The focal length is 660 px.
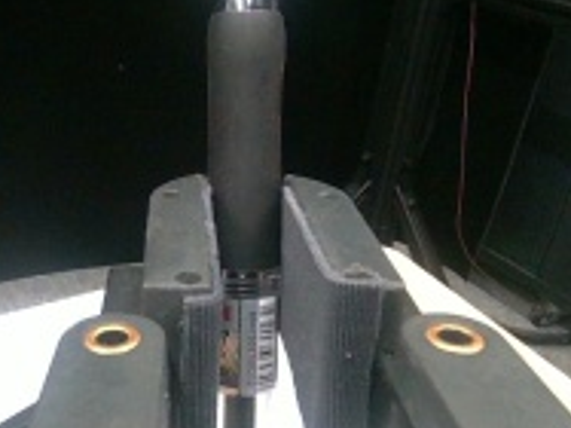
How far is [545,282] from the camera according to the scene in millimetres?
1599

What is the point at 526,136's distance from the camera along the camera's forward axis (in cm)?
147.5

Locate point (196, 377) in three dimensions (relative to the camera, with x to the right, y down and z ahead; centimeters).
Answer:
(-1.0, 1.9, 7.5)

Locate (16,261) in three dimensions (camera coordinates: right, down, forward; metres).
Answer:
(-0.519, 0.093, 1.219)

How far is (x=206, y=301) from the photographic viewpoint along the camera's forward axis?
74 mm

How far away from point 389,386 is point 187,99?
4.019ft

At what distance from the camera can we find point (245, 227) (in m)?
0.108

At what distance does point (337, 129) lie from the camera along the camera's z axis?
1506 mm

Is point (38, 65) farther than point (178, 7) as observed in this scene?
No

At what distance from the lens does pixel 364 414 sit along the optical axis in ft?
0.268

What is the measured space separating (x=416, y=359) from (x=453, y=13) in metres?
1.390

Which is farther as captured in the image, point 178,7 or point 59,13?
point 178,7

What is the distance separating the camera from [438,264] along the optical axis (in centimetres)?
158.1

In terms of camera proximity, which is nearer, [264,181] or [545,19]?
[264,181]

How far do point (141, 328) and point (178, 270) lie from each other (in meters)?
0.011

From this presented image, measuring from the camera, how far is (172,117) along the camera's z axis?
49.73 inches

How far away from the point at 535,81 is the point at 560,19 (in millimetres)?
282
